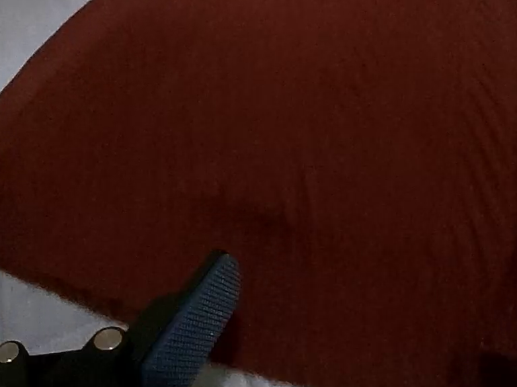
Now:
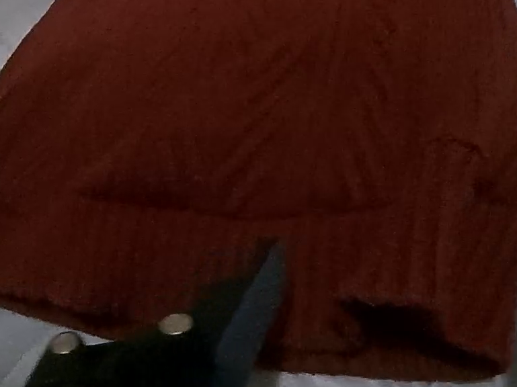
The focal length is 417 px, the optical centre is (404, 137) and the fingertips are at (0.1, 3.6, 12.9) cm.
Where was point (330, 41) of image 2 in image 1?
[435, 100]
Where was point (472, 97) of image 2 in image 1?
out of view
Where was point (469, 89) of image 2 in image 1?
out of view
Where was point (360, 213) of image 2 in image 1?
[468, 271]
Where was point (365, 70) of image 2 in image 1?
[470, 137]
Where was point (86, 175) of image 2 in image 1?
[164, 170]
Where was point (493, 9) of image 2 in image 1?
out of view
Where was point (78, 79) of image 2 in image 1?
[156, 67]
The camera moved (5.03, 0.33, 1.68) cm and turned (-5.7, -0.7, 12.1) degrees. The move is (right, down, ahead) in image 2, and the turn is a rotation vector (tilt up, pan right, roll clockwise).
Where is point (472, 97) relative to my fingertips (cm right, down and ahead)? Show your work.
Same point in image 1: out of view, so can't triangulate
Estimated depth ~ 15.7 cm
Right of the camera = (x - centre x) * depth / focal length = (472 - 404) * 15.7 / 417 = 2.6 cm
Down from the camera = (y - centre y) * depth / focal length = (97 - 137) * 15.7 / 417 = -1.5 cm
From the fingertips = (right, down, depth) - fingertips = (2.6, -1.5, 15.7) - (0.1, 3.6, 12.9) = (2.5, -5.1, 2.8) cm
If I closed now, would that point be between the fingertips? no
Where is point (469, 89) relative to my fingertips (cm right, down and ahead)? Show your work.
Same point in image 1: out of view, so can't triangulate
Estimated depth ~ 16.2 cm
Right of the camera = (x - centre x) * depth / focal length = (469 - 404) * 16.2 / 417 = 2.5 cm
Down from the camera = (y - centre y) * depth / focal length = (89 - 137) * 16.2 / 417 = -1.9 cm
From the fingertips = (right, down, depth) - fingertips = (2.5, -1.9, 16.2) - (0.1, 3.6, 12.9) = (2.4, -5.5, 3.3) cm
If I closed now, would that point be between the fingertips? no
